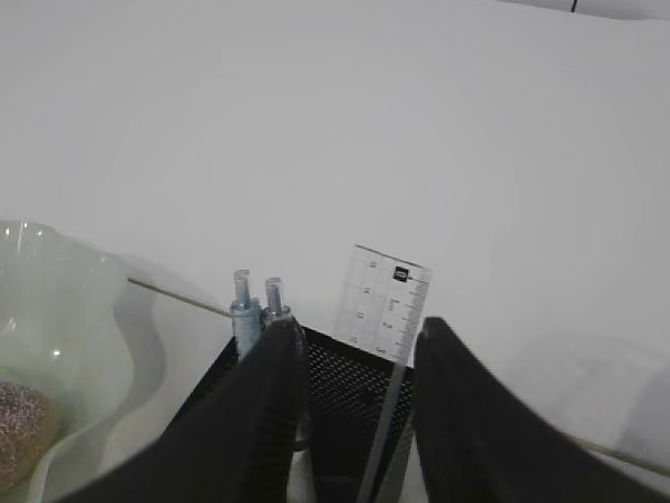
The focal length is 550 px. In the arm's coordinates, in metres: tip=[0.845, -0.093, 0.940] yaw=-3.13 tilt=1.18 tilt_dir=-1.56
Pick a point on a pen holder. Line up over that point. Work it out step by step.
Pen holder: pixel (336, 402)
Going straight down, the gripper lands at: (347, 501)
Offset right in the picture ~ -0.005 m
Offset up in the picture ~ 0.027 m
Picture right, in the arm's axes = (cos(yaw), sin(yaw)) = (cos(-3.13), sin(-3.13)) = (-1.000, -0.012)
Picture up, in the arm's axes = (-sin(yaw), cos(yaw)) = (0.012, -1.000)
Move = offset right * picture right + offset up * picture up = -0.005 * (-1.000, -0.012) + 0.027 * (0.012, -1.000) = (0.005, -0.027) m
Target = tip + move = (0.845, -0.093) + (0.005, -0.027) = (0.850, -0.120) m
Distance to move = sqrt(0.005**2 + (-0.027)**2) = 0.027 m
Lined up before the move (within 0.02 m)? 0.027 >= 0.02, so no
